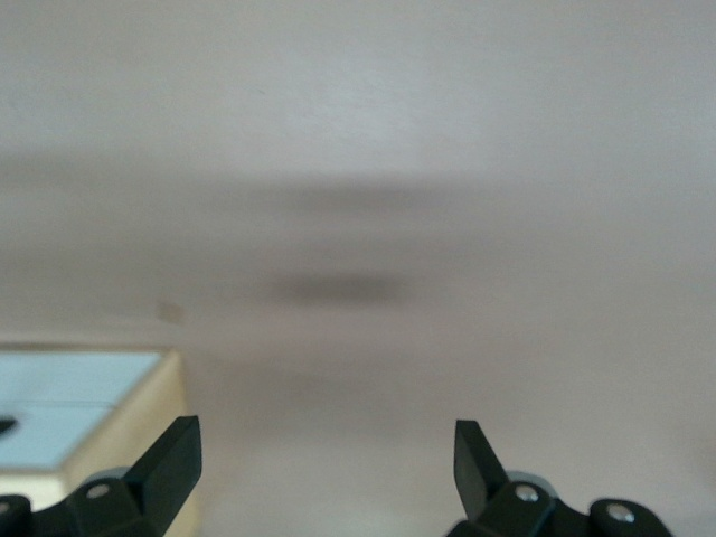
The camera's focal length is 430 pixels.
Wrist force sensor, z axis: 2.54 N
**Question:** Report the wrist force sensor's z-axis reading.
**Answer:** The wrist force sensor's z-axis reading is 2.54 N.

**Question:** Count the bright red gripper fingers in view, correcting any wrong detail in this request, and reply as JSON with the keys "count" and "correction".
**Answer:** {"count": 2, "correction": "The gripper fingers are black, not bright red."}

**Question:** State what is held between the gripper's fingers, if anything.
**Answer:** The gripper is holding nothing between its fingers.

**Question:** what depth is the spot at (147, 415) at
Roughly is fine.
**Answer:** 0.43 m

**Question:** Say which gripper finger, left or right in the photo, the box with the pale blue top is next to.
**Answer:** The left finger

